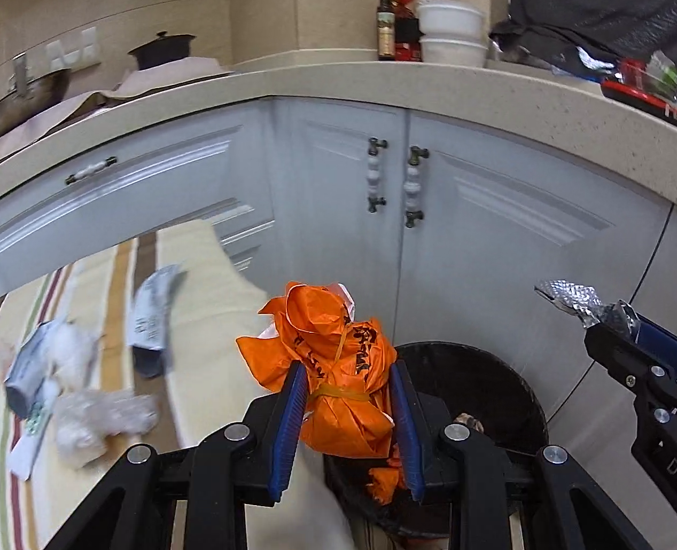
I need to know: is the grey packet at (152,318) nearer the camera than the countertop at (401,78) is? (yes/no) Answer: Yes.
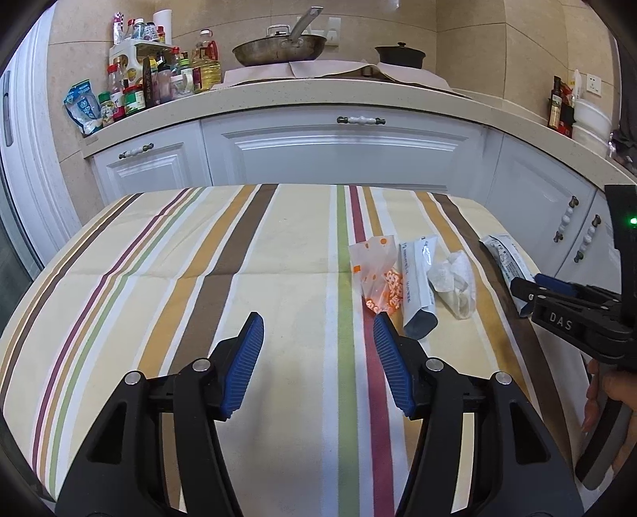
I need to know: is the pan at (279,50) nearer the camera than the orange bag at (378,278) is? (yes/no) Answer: No.
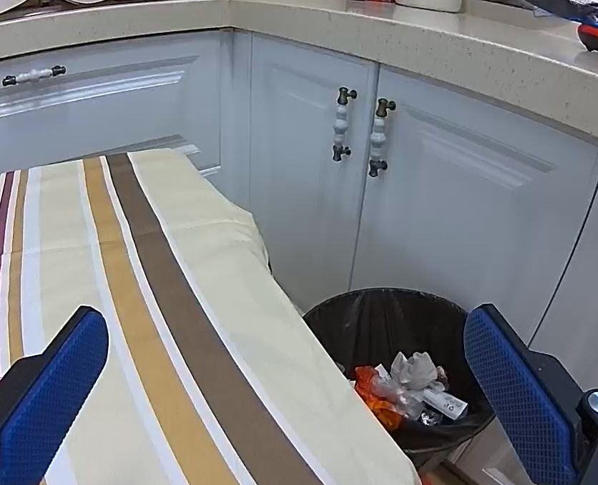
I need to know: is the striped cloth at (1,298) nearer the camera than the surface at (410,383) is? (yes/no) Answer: Yes.
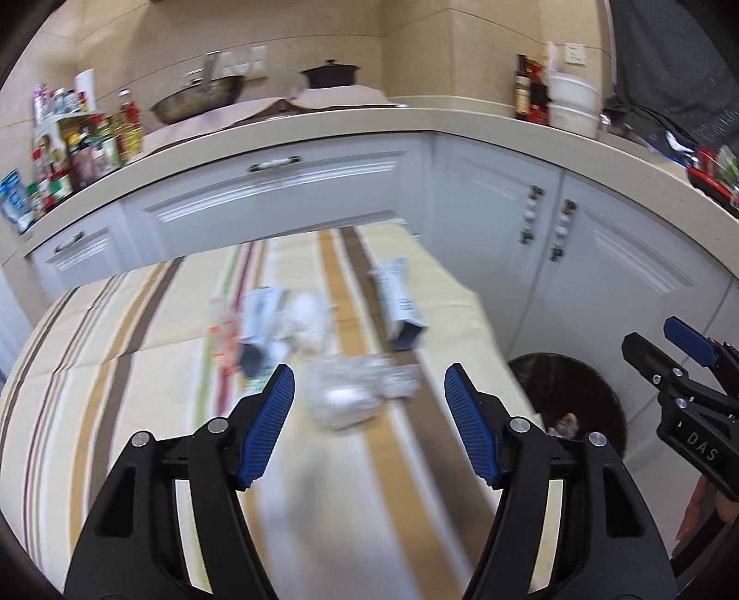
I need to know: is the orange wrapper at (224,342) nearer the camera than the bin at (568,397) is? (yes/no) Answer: Yes.
